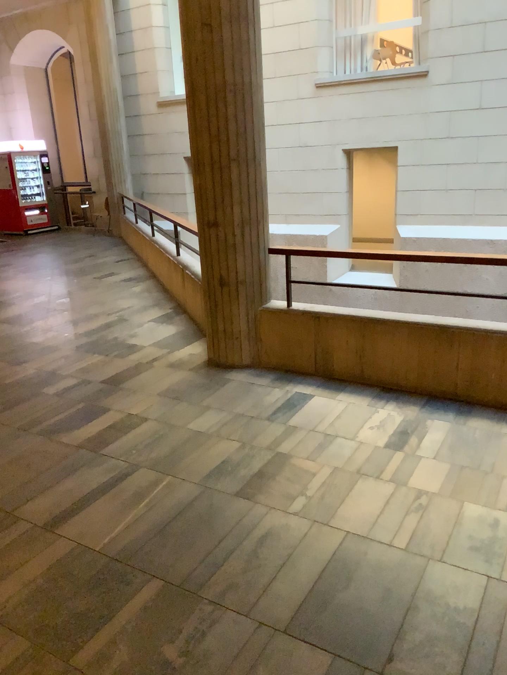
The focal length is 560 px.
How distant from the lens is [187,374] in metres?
4.23

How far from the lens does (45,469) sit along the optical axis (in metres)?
3.03

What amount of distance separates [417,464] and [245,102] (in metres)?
2.59

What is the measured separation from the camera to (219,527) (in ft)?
8.20

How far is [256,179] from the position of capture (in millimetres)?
4031

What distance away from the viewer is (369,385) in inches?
154

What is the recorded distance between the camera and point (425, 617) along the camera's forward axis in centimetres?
197

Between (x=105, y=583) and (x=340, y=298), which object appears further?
(x=340, y=298)

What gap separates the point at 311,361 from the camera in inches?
161

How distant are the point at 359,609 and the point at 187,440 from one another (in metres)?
1.52

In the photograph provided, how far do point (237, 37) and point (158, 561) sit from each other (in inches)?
124

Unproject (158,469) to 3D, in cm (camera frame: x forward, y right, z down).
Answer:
(299, -50, 74)

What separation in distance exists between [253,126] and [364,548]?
9.44 feet

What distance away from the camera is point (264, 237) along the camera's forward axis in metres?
4.19

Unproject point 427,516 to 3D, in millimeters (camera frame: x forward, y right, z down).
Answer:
(2482, 777, 828)

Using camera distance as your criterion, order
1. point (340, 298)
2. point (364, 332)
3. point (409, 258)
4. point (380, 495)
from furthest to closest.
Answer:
1. point (340, 298)
2. point (364, 332)
3. point (409, 258)
4. point (380, 495)

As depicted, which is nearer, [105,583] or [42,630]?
[42,630]

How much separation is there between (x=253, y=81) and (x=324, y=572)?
10.2ft

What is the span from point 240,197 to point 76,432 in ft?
6.36

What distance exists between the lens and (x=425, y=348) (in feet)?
12.0

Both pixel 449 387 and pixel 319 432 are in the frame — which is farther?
pixel 449 387

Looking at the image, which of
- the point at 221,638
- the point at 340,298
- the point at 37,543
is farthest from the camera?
the point at 340,298

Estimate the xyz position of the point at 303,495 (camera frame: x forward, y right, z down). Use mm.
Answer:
(2697, 247, 799)
